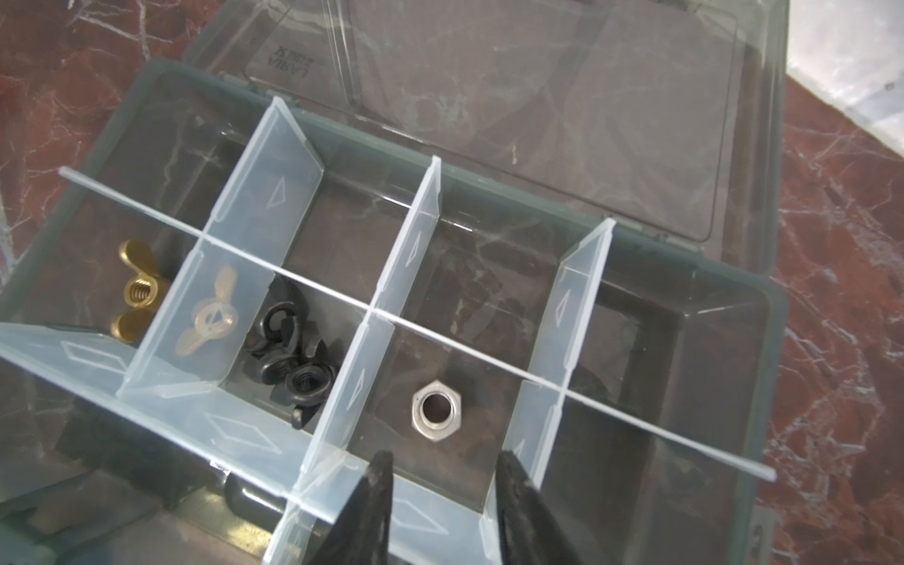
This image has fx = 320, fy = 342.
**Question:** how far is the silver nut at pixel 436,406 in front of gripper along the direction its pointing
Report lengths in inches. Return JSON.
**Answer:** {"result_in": 2.2}

